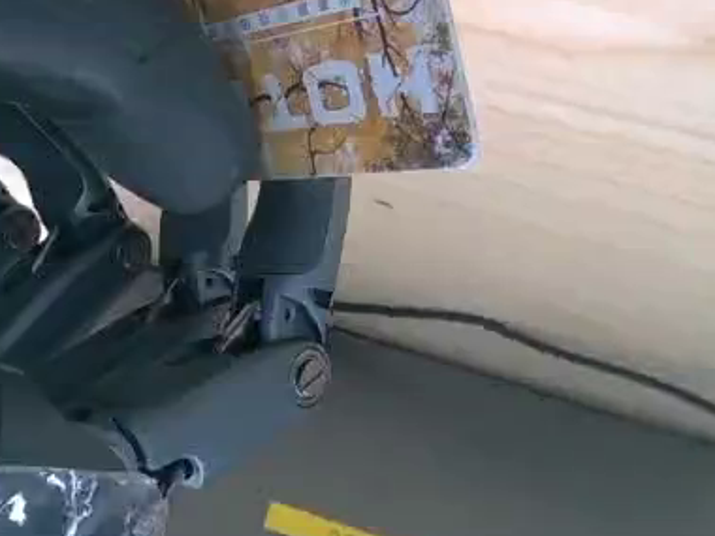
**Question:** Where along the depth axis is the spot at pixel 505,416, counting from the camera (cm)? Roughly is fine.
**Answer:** Roughly 39 cm.

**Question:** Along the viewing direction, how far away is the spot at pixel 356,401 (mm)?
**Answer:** Roughly 378 mm.

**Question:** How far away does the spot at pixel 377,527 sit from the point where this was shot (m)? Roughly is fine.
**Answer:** Roughly 0.33 m.

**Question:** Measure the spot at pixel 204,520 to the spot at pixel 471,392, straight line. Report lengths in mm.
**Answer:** Roughly 143 mm.

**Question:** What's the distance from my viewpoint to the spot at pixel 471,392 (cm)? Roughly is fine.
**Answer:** Roughly 40 cm.

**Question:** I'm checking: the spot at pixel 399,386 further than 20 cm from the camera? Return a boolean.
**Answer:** True

